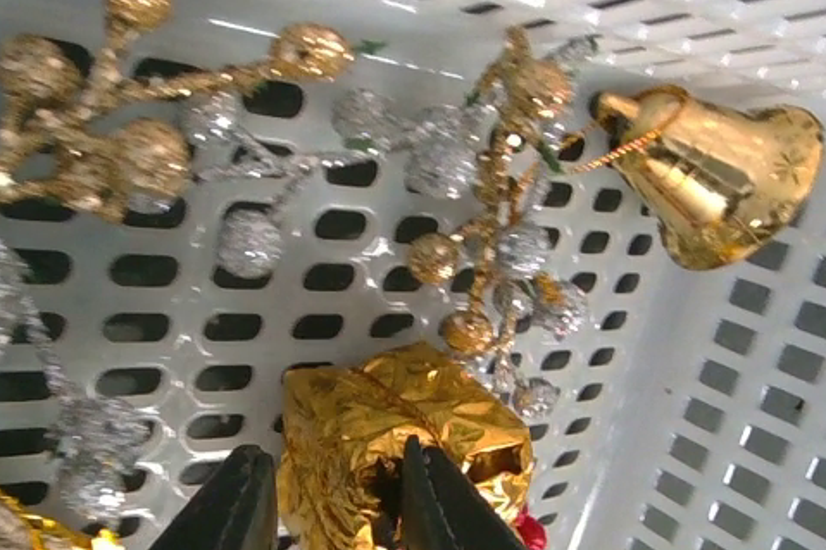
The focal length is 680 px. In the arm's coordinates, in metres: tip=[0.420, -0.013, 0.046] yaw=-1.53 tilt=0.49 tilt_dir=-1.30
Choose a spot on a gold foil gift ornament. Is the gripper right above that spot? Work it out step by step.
Gold foil gift ornament: pixel (349, 418)
Where the gripper would land: (342, 481)
Error right in the picture ≈ 0.003 m
Error up in the picture ≈ 0.006 m
Picture right, in the arm's axes = (cos(yaw), sin(yaw)) = (cos(-1.53), sin(-1.53)) = (0.041, -0.999)
Picture up, in the arm's axes = (-sin(yaw), cos(yaw)) = (0.999, 0.041)
Move = error right × picture right + error up × picture up = 0.003 × (0.041, -0.999) + 0.006 × (0.999, 0.041) = (0.006, -0.003) m
New position = tip + move = (0.420, -0.013) + (0.006, -0.003) = (0.426, -0.016) m
Length of the move = √(0.006² + (-0.003)²) = 0.007 m
Lined up (within 0.02 m)? 0.007 < 0.02, so yes
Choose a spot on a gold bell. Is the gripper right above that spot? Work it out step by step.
Gold bell: pixel (725, 176)
Where the gripper would land: (342, 481)
Error right in the picture ≈ 0.079 m
Error up in the picture ≈ 0.035 m
Picture right, in the arm's axes = (cos(yaw), sin(yaw)) = (cos(-1.53), sin(-1.53)) = (0.041, -0.999)
Picture up, in the arm's axes = (-sin(yaw), cos(yaw)) = (0.999, 0.041)
Move = error right × picture right + error up × picture up = 0.079 × (0.041, -0.999) + 0.035 × (0.999, 0.041) = (0.038, -0.077) m
New position = tip + move = (0.420, -0.013) + (0.038, -0.077) = (0.458, -0.090) m
Length of the move = √(0.038² + (-0.077)²) = 0.086 m
Lined up (within 0.02 m)? 0.086 ≥ 0.02, so no
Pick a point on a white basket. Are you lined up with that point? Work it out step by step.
White basket: pixel (709, 499)
Where the gripper would land: (342, 481)
Error right in the picture ≈ 0.102 m
Error up in the picture ≈ -0.048 m
Picture right, in the arm's axes = (cos(yaw), sin(yaw)) = (cos(-1.53), sin(-1.53)) = (0.041, -0.999)
Picture up, in the arm's axes = (-sin(yaw), cos(yaw)) = (0.999, 0.041)
Move = error right × picture right + error up × picture up = 0.102 × (0.041, -0.999) + (-0.048) × (0.999, 0.041) = (-0.044, -0.104) m
New position = tip + move = (0.420, -0.013) + (-0.044, -0.104) = (0.376, -0.117) m
Length of the move = √((-0.044)² + (-0.104)²) = 0.113 m
Lined up (within 0.02 m)? 0.113 ≥ 0.02, so no
